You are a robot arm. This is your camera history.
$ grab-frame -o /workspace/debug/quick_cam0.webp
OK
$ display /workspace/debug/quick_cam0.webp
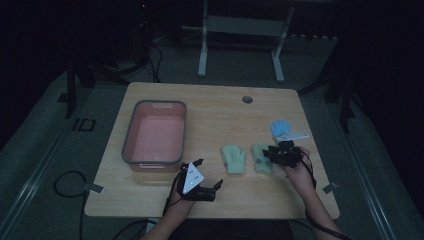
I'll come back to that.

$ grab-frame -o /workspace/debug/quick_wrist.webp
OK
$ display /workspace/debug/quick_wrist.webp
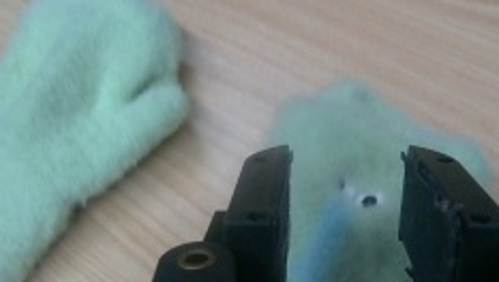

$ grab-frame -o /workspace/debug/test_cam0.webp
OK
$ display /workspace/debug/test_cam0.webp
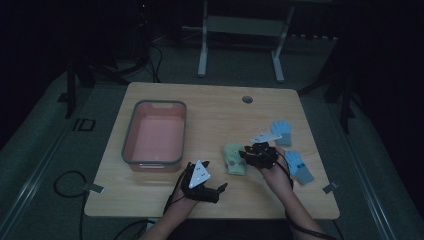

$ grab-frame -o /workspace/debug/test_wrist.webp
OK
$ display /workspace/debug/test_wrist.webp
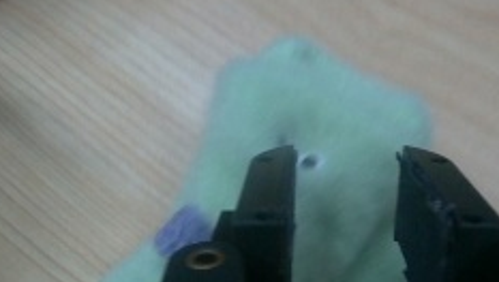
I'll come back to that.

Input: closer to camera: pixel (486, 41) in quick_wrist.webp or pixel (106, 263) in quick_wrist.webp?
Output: pixel (106, 263) in quick_wrist.webp
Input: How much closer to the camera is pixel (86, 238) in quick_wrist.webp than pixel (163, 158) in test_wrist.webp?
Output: 2.6 cm
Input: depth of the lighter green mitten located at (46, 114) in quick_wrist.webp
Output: approximately 16.9 cm
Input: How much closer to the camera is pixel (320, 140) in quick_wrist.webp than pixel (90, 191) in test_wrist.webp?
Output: 5.8 cm
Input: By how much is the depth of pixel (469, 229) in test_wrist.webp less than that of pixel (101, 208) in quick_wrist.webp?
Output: 9.9 cm
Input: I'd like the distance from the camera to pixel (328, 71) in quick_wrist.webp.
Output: approximately 18.6 cm
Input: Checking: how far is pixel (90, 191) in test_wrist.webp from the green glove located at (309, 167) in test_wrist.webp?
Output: approximately 10.5 cm
